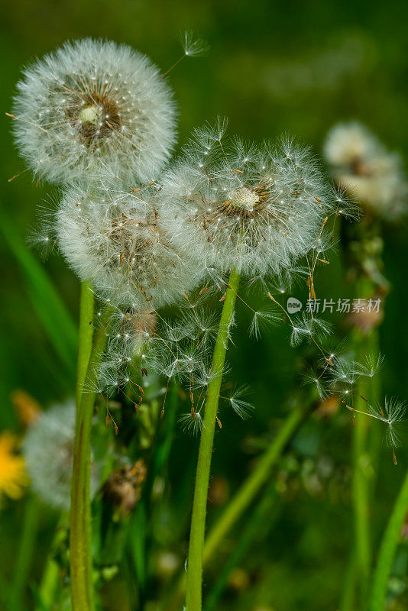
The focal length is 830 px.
**For this image, determine the depth of the white dandelion puffball at (244, 204).
Options: 9 in | 4 in | 6 in**
9 in

**Figure out whether pixel (122, 101) or pixel (34, 469) is nearer the camera.
Options: pixel (122, 101) | pixel (34, 469)**
pixel (122, 101)

**What's the distance to pixel (88, 390) from the camera position?
Options: 9 in | 6 in | 14 in | 21 in**
9 in

**In this picture, how far from the camera is pixel (254, 221)?
Options: 9 in | 4 in | 2 in | 1 in**
9 in

